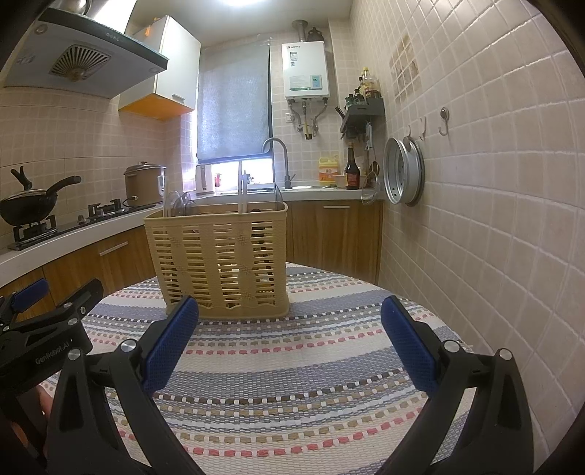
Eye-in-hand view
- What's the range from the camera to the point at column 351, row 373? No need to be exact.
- From the look of it, the point at column 351, row 373 is 8 inches from the camera.
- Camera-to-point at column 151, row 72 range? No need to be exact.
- Seen from the camera, the point at column 151, row 72 lies at a depth of 32 inches.
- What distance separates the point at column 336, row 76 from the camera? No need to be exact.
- The point at column 336, row 76 sits 55 inches from the camera.
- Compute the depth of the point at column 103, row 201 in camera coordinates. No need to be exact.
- The z-distance from the camera to the point at column 103, row 201 is 40 inches.
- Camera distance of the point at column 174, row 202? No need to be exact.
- The depth of the point at column 174, row 202 is 11 inches.
